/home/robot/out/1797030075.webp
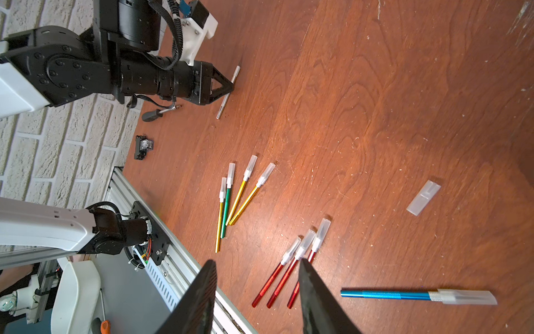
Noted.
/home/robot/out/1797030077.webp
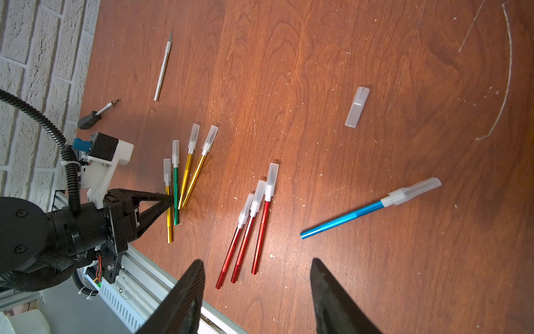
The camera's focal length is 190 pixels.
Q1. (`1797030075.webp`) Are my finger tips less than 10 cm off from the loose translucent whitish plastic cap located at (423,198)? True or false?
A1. False

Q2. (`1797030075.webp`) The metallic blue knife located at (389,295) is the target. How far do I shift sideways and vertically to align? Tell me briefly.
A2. About 15.7 cm to the right and 14.2 cm down.

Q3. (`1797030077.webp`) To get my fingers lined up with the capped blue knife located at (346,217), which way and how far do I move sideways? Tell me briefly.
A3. About 9.5 cm to the right, I think.

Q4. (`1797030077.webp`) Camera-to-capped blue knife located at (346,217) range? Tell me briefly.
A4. Its depth is about 20.3 cm.

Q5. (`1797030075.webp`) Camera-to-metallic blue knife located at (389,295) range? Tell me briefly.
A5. Roughly 22.3 cm.

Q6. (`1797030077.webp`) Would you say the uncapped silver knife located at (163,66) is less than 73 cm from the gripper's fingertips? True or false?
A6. True

